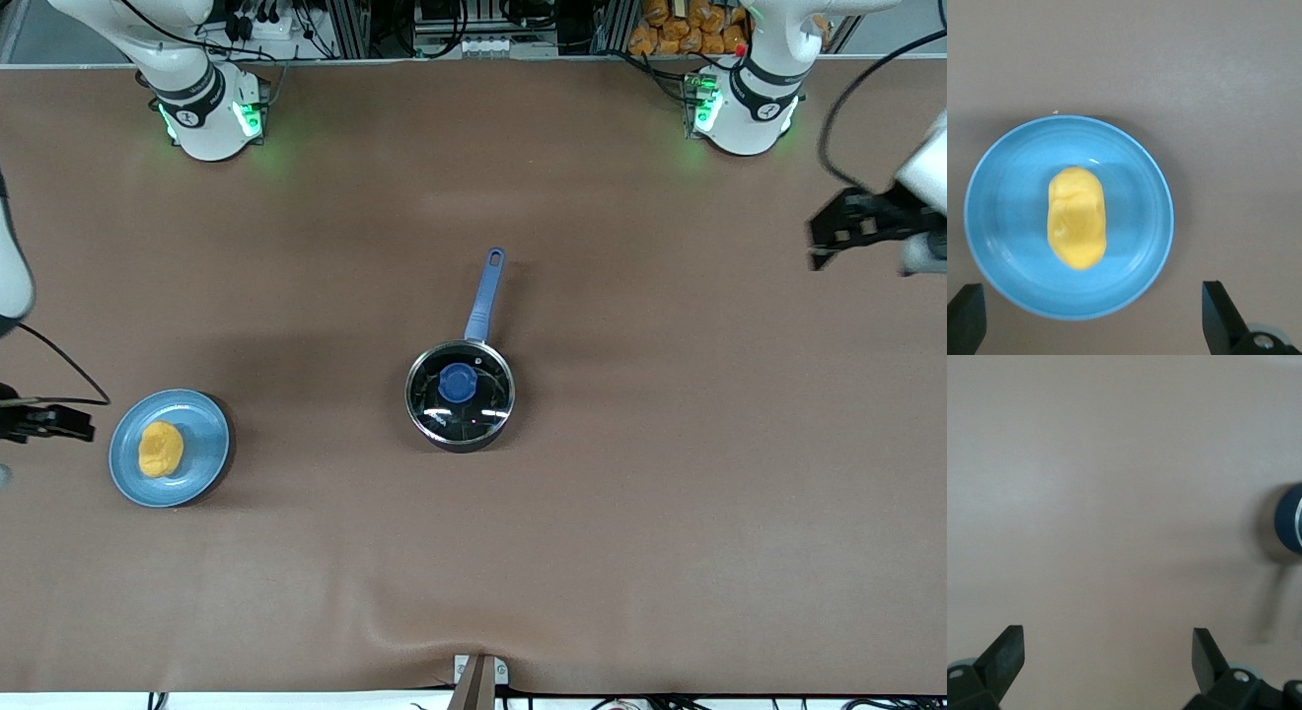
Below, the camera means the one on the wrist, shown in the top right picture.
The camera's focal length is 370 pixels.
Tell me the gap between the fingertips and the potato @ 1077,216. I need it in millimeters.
145 mm
